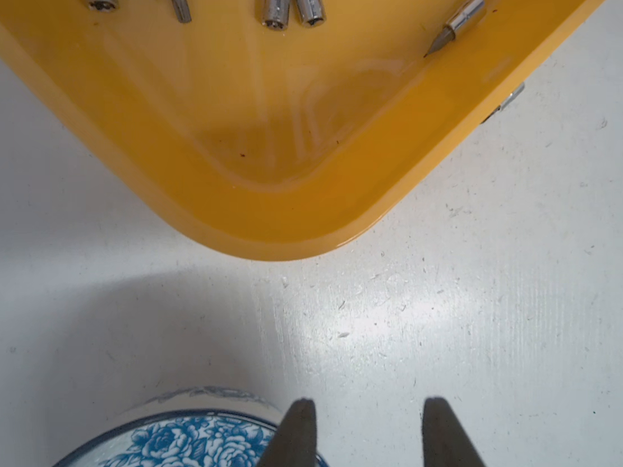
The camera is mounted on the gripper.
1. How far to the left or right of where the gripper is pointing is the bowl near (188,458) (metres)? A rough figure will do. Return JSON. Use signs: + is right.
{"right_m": -0.06}
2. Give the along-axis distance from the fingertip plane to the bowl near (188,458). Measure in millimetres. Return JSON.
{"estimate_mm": 30}
